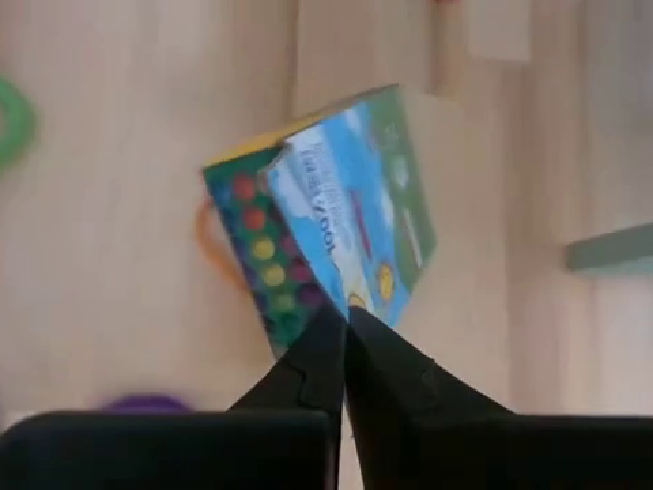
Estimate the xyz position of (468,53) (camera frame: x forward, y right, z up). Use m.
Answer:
(0.243, 0.077, 0.104)

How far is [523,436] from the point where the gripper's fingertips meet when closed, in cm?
7.5

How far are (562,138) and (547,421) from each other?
0.253m

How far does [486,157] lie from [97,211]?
193 mm

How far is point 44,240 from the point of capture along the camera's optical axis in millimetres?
180

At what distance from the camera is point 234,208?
0.113 metres

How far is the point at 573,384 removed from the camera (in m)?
0.227

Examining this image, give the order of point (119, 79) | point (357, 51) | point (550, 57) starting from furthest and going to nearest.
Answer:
point (550, 57) → point (357, 51) → point (119, 79)

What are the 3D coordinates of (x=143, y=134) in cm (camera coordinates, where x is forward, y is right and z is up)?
(19.6, -8.3, 5.0)

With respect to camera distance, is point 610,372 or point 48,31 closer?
point 48,31

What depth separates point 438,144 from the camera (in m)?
0.230

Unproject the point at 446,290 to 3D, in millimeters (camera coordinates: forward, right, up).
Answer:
(219, 59, -22)

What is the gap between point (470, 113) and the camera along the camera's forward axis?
23.8 cm

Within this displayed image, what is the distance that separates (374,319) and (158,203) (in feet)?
0.440

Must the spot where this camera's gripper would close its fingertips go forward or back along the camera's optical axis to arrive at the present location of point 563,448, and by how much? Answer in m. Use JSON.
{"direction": "back", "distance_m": 0.074}

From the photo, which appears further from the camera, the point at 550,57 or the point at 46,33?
the point at 550,57

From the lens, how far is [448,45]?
0.241 metres

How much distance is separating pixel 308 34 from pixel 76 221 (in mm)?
143

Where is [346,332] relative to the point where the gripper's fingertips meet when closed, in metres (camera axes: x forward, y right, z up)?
(-0.020, -0.002, 0.002)

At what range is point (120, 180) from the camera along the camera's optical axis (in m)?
0.191

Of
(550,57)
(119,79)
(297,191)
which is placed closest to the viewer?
(297,191)

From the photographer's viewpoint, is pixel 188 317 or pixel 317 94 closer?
pixel 188 317

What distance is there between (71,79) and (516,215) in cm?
22.6

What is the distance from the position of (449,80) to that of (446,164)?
4.7 centimetres

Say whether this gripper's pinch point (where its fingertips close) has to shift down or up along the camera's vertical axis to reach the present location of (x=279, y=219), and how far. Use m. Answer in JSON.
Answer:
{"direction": "up", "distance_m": 0.026}

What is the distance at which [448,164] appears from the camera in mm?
230

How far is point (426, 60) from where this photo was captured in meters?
0.237
